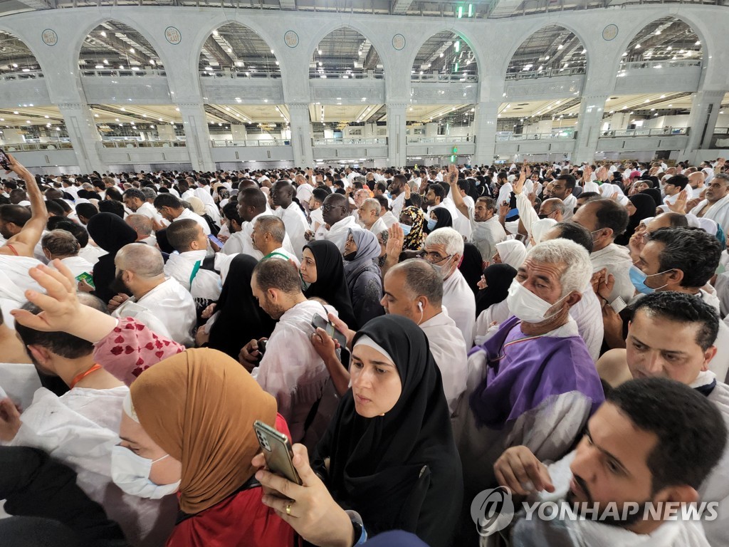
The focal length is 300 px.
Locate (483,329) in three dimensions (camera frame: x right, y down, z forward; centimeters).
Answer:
(100, 47, 252)

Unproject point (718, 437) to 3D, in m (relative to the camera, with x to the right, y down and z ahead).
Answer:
(0.88, 0.41, 0.74)

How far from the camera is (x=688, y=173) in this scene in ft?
36.2

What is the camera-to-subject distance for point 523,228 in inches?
181

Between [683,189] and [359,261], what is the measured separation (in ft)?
17.0

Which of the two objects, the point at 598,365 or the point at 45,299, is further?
the point at 598,365

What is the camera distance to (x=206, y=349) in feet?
3.52

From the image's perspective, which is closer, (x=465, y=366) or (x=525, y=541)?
(x=525, y=541)

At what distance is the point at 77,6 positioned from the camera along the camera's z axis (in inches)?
565

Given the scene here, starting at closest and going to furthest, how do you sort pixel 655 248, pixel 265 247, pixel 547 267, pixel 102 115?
pixel 547 267 < pixel 655 248 < pixel 265 247 < pixel 102 115

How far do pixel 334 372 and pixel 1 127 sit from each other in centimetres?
3564

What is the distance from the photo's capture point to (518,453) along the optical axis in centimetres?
115

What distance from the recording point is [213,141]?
59.4ft

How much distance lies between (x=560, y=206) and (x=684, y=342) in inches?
118

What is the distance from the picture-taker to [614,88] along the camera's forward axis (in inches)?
664

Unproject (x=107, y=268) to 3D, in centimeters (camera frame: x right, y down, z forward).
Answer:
(-245, -5, 285)

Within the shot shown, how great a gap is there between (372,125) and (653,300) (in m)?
30.4

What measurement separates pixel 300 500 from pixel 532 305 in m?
1.37

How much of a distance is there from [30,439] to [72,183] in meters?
14.6

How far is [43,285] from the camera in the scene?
3.78 feet

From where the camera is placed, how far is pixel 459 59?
71.3 feet

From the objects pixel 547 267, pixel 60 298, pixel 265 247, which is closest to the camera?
pixel 60 298
